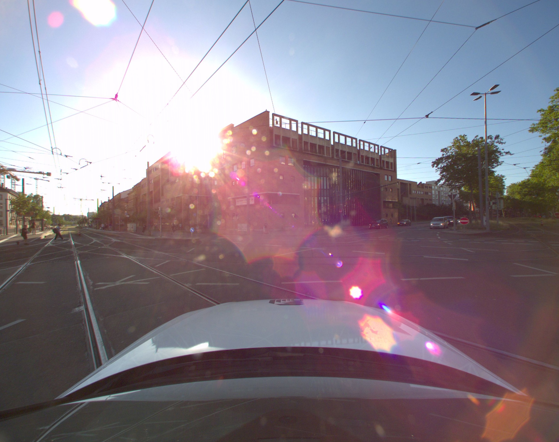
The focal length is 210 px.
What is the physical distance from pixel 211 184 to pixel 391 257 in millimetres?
52768

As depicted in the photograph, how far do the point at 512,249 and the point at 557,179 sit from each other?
165ft

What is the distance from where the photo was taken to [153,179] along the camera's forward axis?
68610 millimetres

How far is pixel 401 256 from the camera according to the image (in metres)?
8.38

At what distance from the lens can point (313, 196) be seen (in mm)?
39889

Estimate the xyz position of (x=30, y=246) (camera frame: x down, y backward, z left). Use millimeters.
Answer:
(2116, -16549, 20049)

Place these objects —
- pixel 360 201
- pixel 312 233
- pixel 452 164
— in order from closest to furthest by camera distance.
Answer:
pixel 312 233 < pixel 452 164 < pixel 360 201

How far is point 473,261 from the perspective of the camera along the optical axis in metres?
7.15

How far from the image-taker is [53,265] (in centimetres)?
826

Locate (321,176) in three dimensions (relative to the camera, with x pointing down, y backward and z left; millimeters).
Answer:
(-8091, -40081, -7207)

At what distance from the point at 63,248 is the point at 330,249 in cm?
1817

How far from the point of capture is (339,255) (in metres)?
8.97

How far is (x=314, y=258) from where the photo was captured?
27.1 ft

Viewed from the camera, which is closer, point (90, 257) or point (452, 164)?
point (90, 257)

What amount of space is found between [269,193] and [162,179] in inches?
1759

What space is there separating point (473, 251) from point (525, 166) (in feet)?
48.7

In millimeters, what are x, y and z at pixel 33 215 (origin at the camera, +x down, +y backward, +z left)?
(-747, -33493, 39951)

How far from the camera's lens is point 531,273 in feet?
18.1

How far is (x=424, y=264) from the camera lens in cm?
694

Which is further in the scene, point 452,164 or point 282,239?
point 452,164

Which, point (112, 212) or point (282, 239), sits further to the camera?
point (112, 212)

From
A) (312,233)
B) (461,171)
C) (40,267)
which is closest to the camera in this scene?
(40,267)

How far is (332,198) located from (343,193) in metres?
7.03
